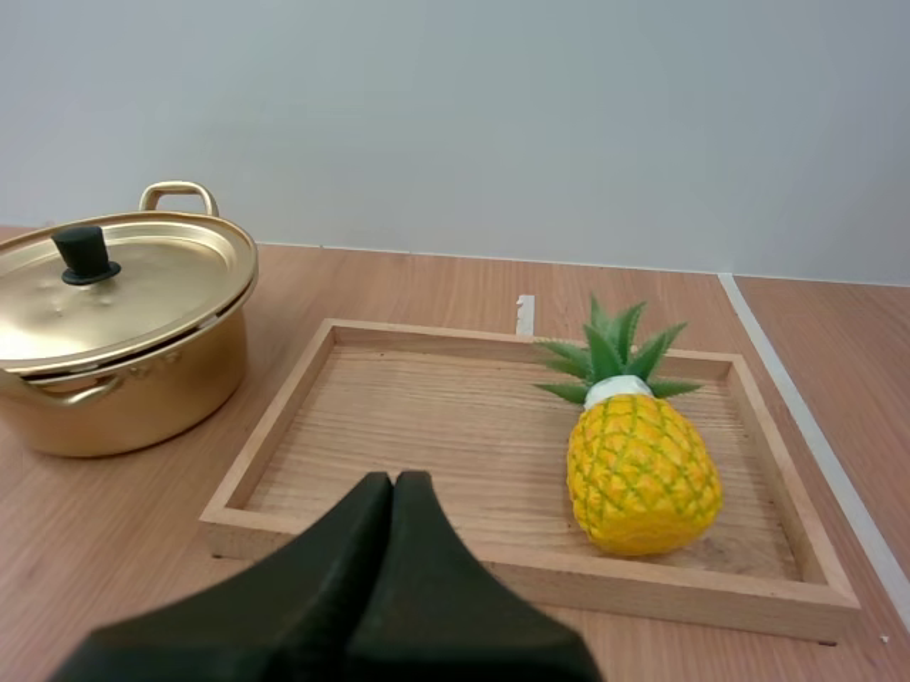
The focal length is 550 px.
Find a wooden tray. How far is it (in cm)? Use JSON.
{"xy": [390, 398], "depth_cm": 31.9}
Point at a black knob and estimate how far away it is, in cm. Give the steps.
Location: (80, 245)
Opposite edges: (79, 226), (93, 281)
Span in pixels = sqrt((93 - 79)**2 + (281 - 226)**2) = 57 px
Physical span ~ 2.9 cm
Depth = focal length * physical span / span in pixels = 550 * 2.9 / 57 = 28.0 cm
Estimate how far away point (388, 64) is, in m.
0.398
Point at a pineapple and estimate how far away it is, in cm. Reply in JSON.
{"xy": [643, 479], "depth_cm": 20.4}
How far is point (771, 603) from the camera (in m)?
0.207
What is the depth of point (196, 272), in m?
0.309
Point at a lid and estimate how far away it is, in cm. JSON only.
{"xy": [100, 290], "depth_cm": 28.2}
